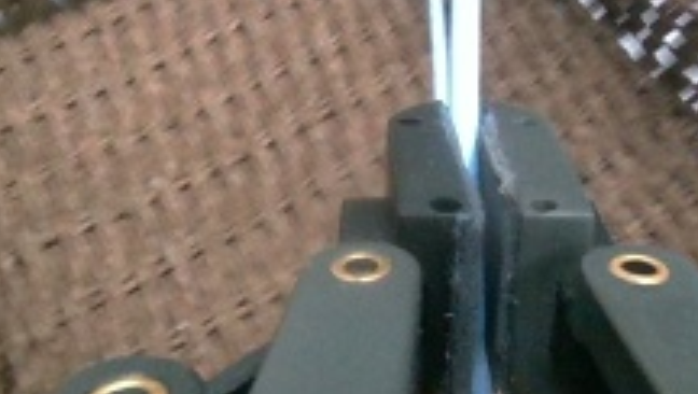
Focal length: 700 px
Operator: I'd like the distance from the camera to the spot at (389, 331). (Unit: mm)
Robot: 69 millimeters, roughly.
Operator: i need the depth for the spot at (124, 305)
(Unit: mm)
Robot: About 218 millimeters from the camera.
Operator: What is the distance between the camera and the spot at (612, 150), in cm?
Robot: Close to 24.7 centimeters.
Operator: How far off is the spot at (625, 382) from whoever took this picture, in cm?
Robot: Looks like 6.5 centimeters.
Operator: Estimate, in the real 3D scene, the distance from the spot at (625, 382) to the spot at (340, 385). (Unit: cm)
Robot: About 2.8 centimeters.
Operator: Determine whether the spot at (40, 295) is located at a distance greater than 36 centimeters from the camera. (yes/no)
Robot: no
